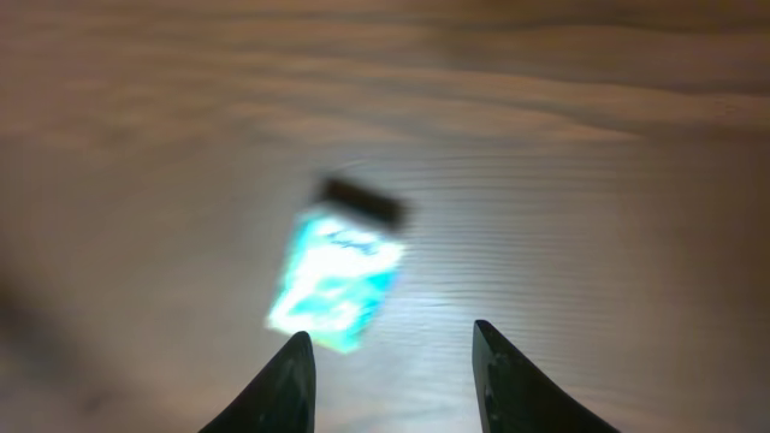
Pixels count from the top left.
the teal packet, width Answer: The teal packet measures 6.4 centimeters across.
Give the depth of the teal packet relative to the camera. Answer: The photo places the teal packet at a depth of 21.8 centimeters.
